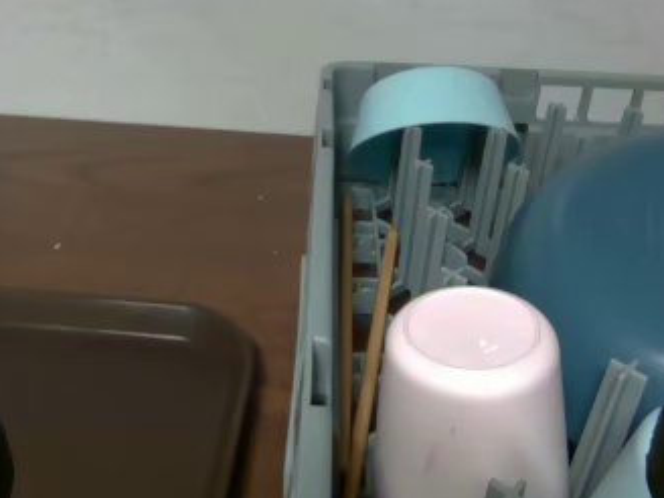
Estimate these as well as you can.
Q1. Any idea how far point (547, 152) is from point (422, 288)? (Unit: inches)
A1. About 6.5 in.

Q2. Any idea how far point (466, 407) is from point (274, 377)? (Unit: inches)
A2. About 6.4 in.

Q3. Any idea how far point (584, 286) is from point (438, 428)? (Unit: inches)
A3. About 3.9 in.

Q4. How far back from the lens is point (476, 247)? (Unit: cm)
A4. 44.0 cm.

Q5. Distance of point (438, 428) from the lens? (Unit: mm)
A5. Approximately 205 mm.

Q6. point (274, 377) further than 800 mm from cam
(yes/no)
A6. No

